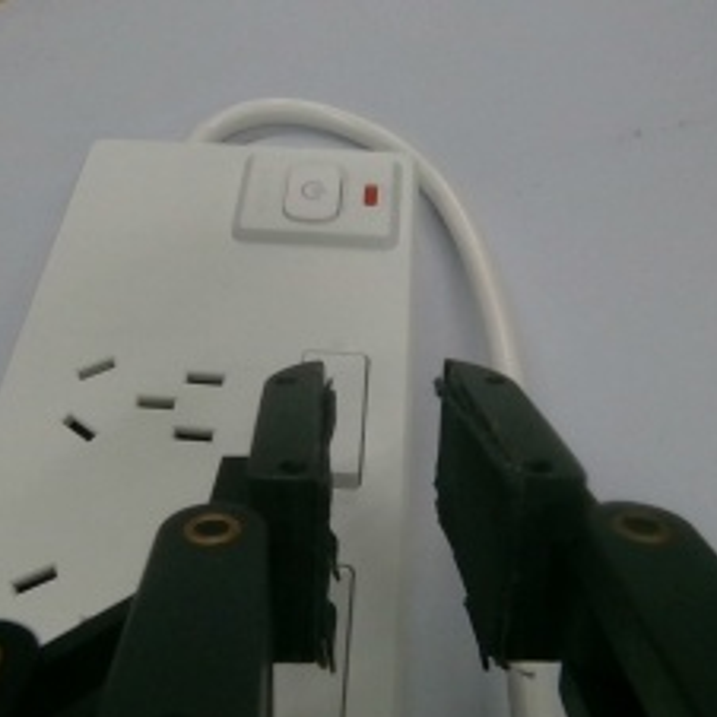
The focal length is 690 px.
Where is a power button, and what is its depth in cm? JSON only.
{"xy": [312, 195], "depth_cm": 16.5}
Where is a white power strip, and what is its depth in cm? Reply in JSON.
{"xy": [230, 268], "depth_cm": 15.8}
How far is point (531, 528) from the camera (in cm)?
7.6
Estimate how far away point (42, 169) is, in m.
0.211
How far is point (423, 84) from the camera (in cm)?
22.4
